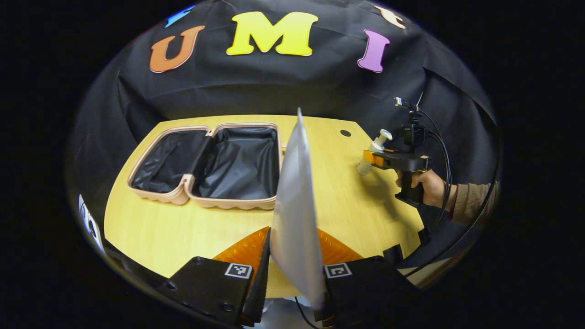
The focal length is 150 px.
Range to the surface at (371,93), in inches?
22.4 in.
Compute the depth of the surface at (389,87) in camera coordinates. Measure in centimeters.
52.9 cm.
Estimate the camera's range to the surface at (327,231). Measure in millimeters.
310 mm.
